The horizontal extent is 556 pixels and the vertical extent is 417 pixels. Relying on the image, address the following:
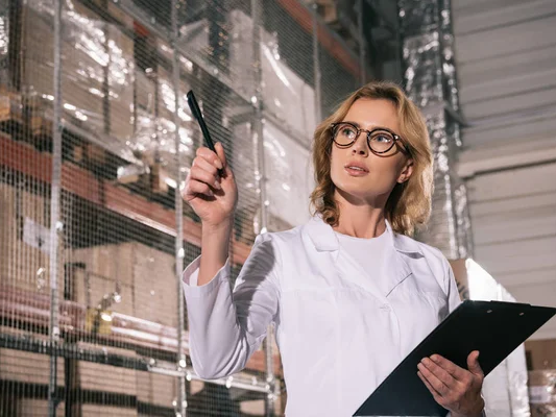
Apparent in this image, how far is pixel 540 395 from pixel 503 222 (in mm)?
3368

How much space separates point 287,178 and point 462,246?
7.32 feet

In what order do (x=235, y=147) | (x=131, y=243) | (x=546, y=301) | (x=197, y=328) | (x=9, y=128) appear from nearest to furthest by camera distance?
(x=197, y=328), (x=9, y=128), (x=131, y=243), (x=235, y=147), (x=546, y=301)

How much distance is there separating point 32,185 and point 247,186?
175cm

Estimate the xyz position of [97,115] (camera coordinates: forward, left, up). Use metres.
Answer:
(4.02, 0.92, 0.47)

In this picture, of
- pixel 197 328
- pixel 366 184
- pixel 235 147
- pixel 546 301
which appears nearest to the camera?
pixel 197 328

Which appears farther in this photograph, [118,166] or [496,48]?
[496,48]

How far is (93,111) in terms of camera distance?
13.2 feet

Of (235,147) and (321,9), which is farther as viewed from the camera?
(321,9)

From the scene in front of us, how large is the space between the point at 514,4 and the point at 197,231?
14.3 feet

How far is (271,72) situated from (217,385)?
2.27 metres

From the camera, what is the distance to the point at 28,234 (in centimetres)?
356

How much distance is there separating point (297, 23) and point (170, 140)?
2265 mm

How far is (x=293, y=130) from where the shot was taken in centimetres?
587

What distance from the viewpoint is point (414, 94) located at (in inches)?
291

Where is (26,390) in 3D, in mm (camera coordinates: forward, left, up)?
(3571, 1131, -819)

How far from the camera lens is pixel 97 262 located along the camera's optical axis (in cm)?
396

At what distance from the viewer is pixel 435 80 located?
24.1 ft

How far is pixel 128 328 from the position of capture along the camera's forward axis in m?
4.00

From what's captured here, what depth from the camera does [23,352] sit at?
11.9 feet

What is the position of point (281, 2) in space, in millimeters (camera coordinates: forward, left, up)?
(6156, -24, 1605)

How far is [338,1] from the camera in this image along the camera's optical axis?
7.00 meters

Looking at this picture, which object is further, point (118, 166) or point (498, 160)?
point (498, 160)
